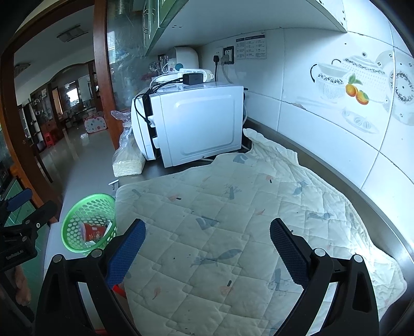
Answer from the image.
At what distance from the camera does the white microwave near [197, 123] appear (cm)?
Answer:
I'd estimate 46.3 centimeters.
Find the depth of pixel [235, 206]. [cm]
Answer:
I'd say 38.8 centimeters.
Report the depth value at pixel [263, 74]. [cm]
Answer:
Approximately 43.1 centimeters.
